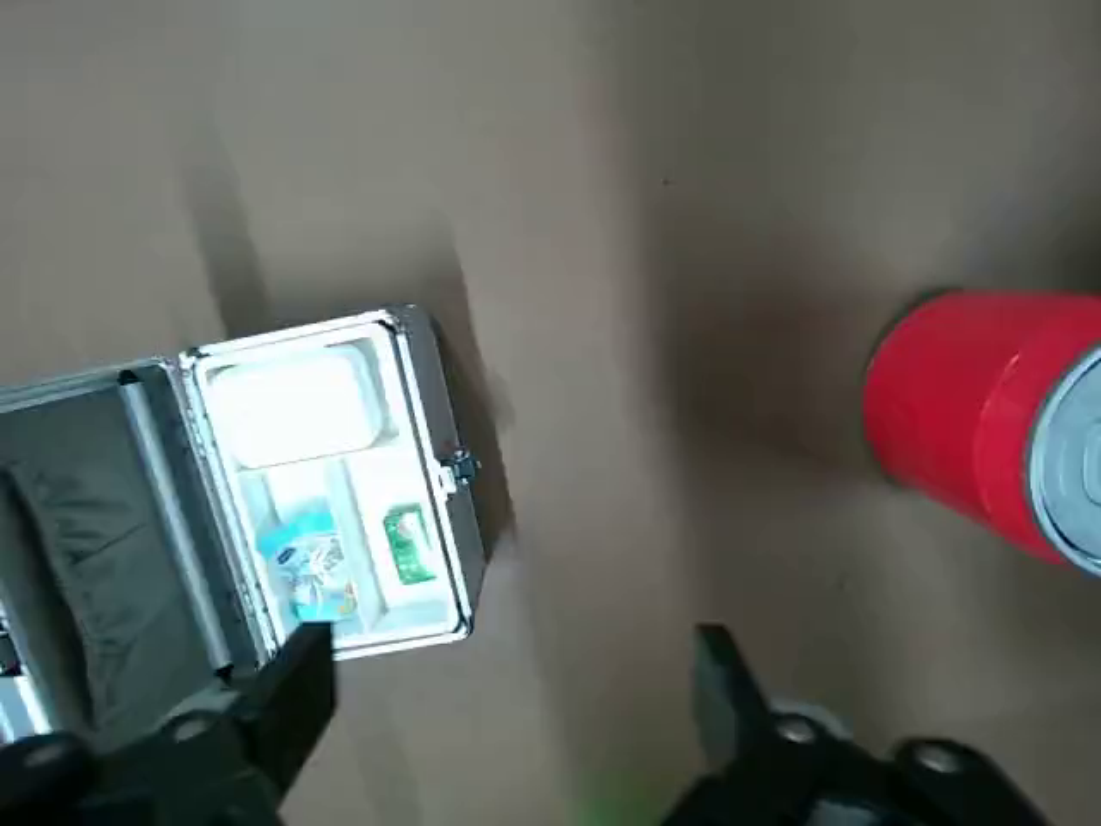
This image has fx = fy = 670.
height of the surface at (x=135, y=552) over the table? 16.9 centimeters
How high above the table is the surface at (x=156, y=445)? 12.9 centimeters
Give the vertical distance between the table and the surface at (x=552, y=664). 0.0 centimeters
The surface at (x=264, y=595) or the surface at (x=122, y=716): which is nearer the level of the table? The surface at (x=264, y=595)
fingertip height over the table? 43.9 centimeters
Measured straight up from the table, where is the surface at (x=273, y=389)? 11.2 centimeters
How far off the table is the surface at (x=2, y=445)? 23.1 centimeters
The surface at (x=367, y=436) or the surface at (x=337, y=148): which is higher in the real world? The surface at (x=367, y=436)
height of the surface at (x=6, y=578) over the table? 27.1 centimeters
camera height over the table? 58.1 centimeters
